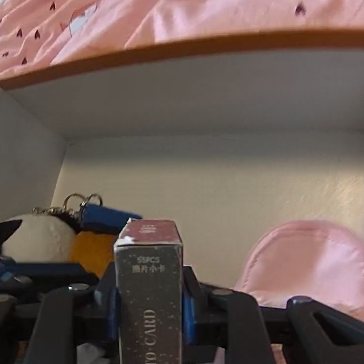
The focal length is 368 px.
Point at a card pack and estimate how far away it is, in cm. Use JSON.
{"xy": [151, 298], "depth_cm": 10.2}
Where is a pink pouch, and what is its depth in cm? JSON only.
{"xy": [319, 268], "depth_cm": 17.9}
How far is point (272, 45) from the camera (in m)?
0.187
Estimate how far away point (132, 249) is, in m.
0.101
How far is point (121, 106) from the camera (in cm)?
28.9
